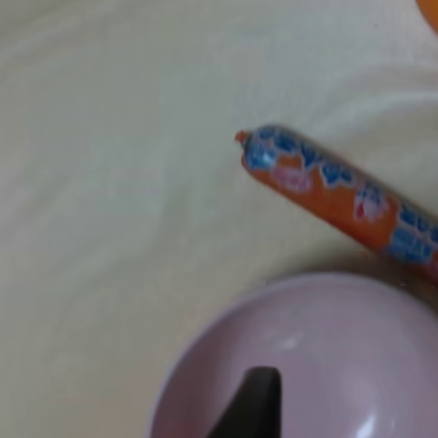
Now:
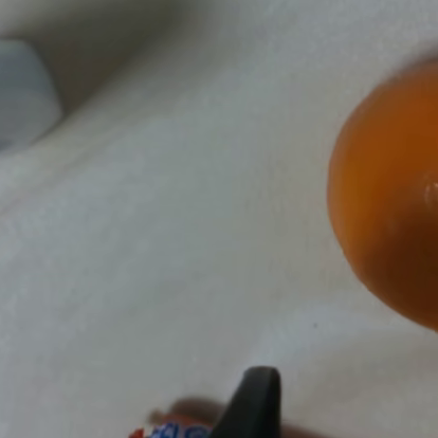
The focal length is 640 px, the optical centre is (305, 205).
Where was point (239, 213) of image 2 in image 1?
out of view
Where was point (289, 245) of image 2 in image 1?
[369, 21]
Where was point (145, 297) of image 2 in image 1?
[262, 42]
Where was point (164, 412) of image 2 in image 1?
[257, 134]
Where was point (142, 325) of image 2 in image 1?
[255, 63]
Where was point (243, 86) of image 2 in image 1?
out of view
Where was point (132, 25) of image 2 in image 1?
out of view
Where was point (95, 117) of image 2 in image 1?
out of view
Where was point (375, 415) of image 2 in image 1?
[407, 160]
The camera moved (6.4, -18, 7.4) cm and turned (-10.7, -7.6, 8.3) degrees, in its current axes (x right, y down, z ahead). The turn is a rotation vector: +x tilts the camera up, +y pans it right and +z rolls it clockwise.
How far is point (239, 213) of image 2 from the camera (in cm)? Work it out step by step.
In image 1: out of view, so can't triangulate
Estimated depth ≈ 23.3 cm
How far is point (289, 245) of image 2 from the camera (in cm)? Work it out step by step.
In image 1: (369, 21)
Lens distortion: small
With the camera's turn undone = (369, 21) rotated by (10.7, 7.6, -8.3) degrees = (425, -138)
Shift in y = -138 - 245 = -383 px
Pixels from centre = -138 - 205 = -343 px
Depth = (focal length · move down - pixels from centre · move ahead) / shift = (640 · (-18) - (-343) · 7.4) / (-383) = (-11520 - (-2538.2)) / (-383) = -8981.8 / (-383) = 23.5 cm
